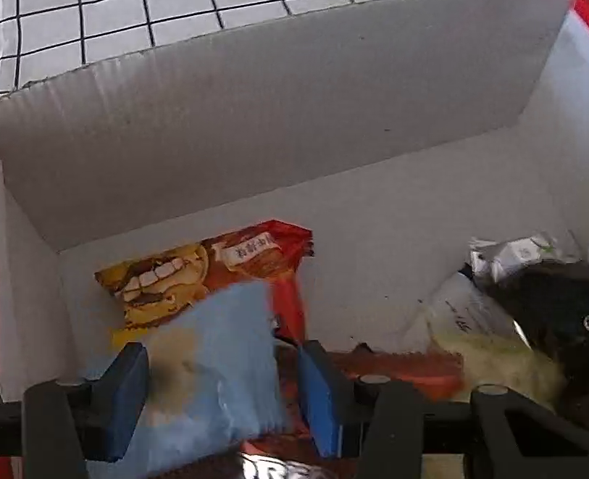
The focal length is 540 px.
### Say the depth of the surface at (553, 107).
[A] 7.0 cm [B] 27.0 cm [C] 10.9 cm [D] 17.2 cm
[B] 27.0 cm

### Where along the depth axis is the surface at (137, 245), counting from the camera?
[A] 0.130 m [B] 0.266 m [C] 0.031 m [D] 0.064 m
[B] 0.266 m

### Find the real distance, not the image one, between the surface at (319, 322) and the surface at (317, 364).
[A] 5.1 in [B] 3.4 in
[A] 5.1 in

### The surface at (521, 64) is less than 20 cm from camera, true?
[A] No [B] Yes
[A] No

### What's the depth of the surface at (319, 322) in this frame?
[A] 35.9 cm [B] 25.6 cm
[B] 25.6 cm

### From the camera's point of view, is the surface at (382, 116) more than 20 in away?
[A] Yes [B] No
[B] No

